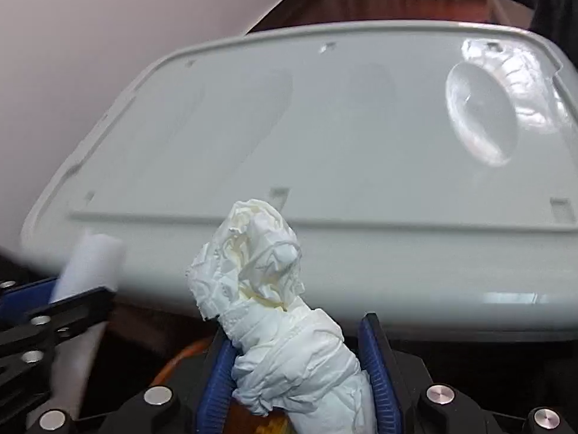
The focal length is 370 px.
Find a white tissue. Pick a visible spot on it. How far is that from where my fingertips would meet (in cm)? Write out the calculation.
Where the fingertips would meet: pixel (305, 338), depth ≈ 12.9 cm
White tissue: pixel (296, 364), depth ≈ 9.2 cm
Forward = object depth − fingertip depth = 9.2 − 12.9 = -3.7 cm
Right of the fingertips ≈ -0.3 cm
Down from the fingertips ≈ -0.4 cm
Distance = √(forward² + right² + down²) = √((-3.7)² + (-0.3)² + (-0.4)²) = 3.7 cm
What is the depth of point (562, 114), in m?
0.289
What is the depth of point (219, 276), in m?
0.111
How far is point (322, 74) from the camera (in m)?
0.406
